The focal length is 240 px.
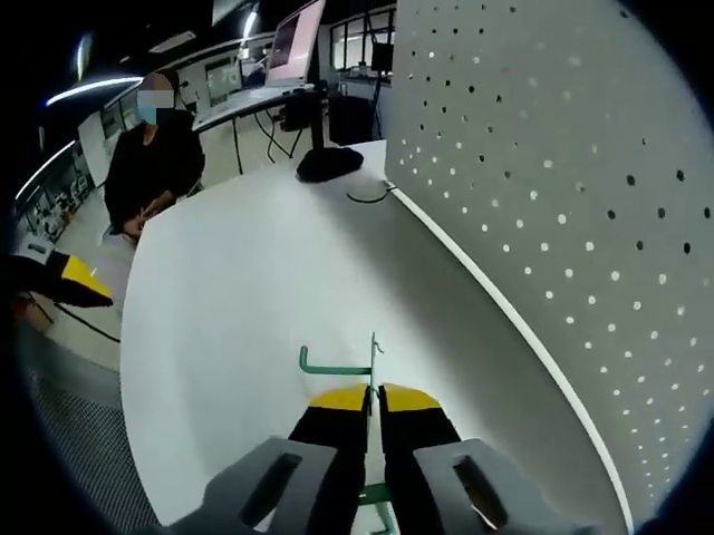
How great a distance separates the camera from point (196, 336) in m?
0.159

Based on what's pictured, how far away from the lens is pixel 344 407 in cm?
7.8

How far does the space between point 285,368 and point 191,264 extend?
0.559 feet

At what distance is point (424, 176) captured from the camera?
0.225 metres

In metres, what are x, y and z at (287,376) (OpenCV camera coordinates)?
(-0.059, 0.073, 0.149)

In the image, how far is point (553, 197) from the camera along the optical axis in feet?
0.364

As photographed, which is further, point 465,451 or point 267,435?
point 267,435

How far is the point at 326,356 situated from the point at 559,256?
0.178 m

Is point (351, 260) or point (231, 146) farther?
point (231, 146)

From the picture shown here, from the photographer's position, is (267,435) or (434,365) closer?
(267,435)

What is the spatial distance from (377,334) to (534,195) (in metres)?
0.152

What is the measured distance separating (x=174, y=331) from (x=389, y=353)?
0.644 feet

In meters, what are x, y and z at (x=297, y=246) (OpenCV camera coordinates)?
(-0.073, -0.027, 0.228)

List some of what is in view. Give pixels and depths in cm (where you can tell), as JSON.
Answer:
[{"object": "person", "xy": [155, 151]}, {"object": "pegboard", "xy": [558, 223], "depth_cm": 11.5}, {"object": "white table", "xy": [212, 323], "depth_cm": 16.9}, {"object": "green wire hook", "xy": [335, 368]}]

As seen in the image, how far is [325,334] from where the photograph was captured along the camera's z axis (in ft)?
0.560

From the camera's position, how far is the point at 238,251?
22.3cm

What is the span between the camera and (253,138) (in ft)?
8.218

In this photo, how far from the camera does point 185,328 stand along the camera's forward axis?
0.162m
